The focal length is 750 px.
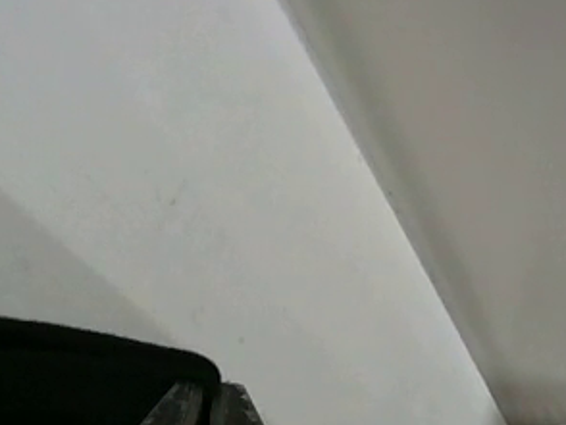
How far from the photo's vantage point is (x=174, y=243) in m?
0.383

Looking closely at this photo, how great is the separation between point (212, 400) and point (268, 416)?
324mm

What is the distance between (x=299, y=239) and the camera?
487 millimetres

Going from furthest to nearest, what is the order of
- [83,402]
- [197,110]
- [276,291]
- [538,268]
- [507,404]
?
1. [507,404]
2. [538,268]
3. [276,291]
4. [197,110]
5. [83,402]

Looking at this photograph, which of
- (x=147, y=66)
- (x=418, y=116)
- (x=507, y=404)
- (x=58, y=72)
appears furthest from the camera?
(x=507, y=404)

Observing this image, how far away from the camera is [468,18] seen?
19.96 inches

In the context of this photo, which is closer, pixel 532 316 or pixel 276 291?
pixel 276 291

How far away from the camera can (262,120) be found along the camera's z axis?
0.466 meters

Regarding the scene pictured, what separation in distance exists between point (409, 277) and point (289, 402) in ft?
0.675

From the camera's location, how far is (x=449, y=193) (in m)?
0.631

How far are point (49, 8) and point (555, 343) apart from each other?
1.935 ft

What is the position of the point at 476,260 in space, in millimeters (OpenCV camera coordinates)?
(172, 45, 684)

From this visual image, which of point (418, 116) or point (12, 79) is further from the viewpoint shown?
point (418, 116)

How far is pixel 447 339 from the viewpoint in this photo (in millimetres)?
689

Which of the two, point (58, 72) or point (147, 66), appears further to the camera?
point (147, 66)

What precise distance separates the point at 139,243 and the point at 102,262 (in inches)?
1.05

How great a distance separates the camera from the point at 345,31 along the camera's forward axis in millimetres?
542

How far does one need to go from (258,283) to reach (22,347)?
182 millimetres

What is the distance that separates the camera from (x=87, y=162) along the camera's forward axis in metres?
0.339

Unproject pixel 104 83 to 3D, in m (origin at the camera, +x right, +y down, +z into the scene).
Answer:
(-0.083, -0.059, 0.354)

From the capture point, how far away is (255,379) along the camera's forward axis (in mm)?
428

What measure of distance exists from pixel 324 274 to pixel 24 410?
10.65 inches

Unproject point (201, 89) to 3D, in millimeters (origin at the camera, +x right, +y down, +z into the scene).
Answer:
(-45, -66, 417)
